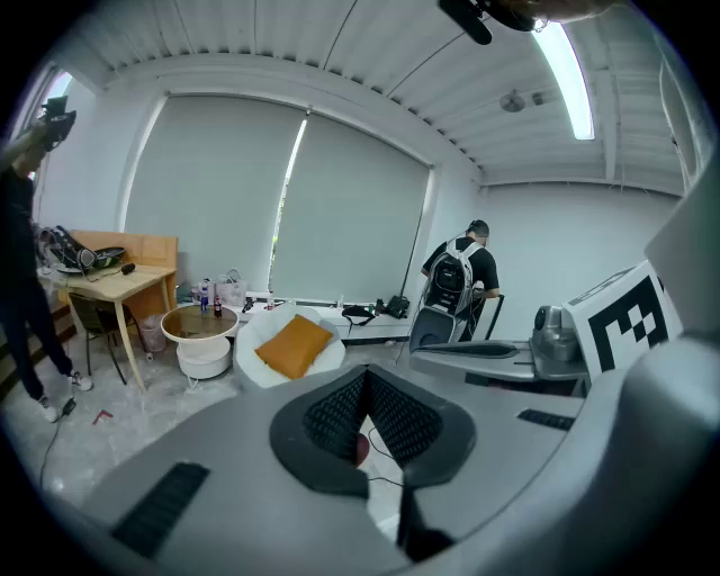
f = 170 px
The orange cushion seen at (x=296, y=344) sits 119cm from the camera.
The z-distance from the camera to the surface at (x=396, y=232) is 214cm.
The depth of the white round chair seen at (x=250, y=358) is 101cm.
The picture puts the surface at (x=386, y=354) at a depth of 200cm.
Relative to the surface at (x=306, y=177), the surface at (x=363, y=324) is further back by 45cm.
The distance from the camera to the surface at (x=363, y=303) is 221cm.
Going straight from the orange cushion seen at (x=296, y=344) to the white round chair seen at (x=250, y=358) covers 35cm.
